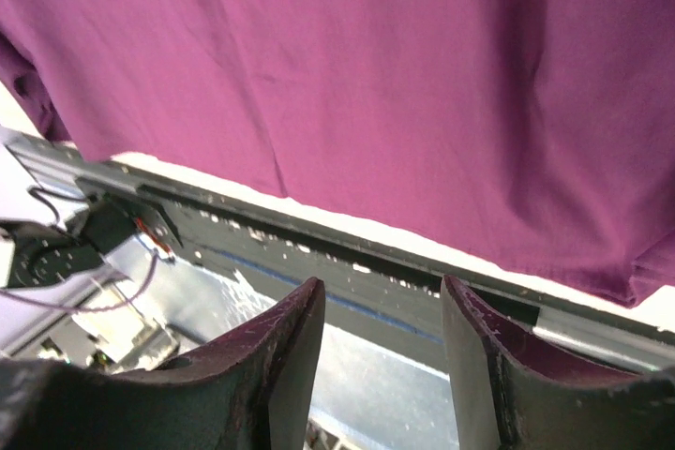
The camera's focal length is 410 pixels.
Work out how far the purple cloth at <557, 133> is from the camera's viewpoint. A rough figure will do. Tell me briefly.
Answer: Maybe 18 centimetres.
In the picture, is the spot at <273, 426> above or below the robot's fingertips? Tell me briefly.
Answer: The spot at <273, 426> appears below the robot's fingertips in the picture.
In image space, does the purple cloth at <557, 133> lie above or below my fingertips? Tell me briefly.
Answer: In the picture, the purple cloth at <557, 133> is above the fingertips.
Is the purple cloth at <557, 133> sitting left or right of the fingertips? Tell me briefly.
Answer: Easy: right.
